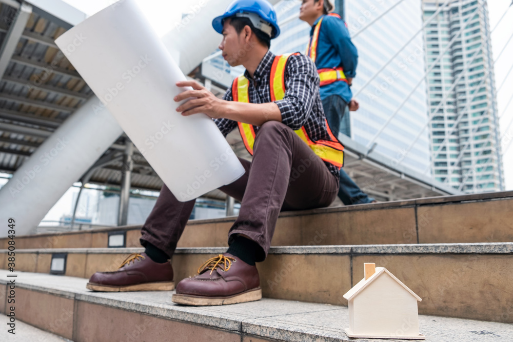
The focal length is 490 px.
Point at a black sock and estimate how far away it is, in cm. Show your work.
Pixel: (244, 249)
Edge pixels: (231, 243), (256, 256)
Apparent size = √((256 − 231)² + (256 − 243)²) = 28 px
Actual size ≈ 7.9 cm
Depth = focal length × actual size ÷ apparent size = 490 × 7.9 ÷ 28 = 138.2 cm
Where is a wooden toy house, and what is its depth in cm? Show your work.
Pixel: (382, 306)
Edge pixels: (355, 285), (423, 338)
Apparent size = √((423 − 355)² + (338 − 285)²) = 86 px
Actual size ≈ 17.2 cm
Depth = focal length × actual size ÷ apparent size = 490 × 17.2 ÷ 86 = 98.0 cm
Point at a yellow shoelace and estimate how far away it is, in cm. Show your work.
Pixel: (217, 263)
Edge pixels: (197, 268), (235, 259)
Apparent size = √((235 − 197)² + (268 − 259)²) = 39 px
Actual size ≈ 10.8 cm
Depth = focal length × actual size ÷ apparent size = 490 × 10.8 ÷ 39 = 135.7 cm
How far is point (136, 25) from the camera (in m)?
1.266
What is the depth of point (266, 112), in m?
1.527
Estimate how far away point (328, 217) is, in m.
1.793
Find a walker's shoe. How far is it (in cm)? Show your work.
Pixel: (135, 276)
Edge pixels: (87, 282), (172, 271)
Apparent size = √((172 − 87)² + (282 − 271)²) = 86 px
Actual size ≈ 28.0 cm
Depth = focal length × actual size ÷ apparent size = 490 × 28.0 ÷ 86 = 159.5 cm
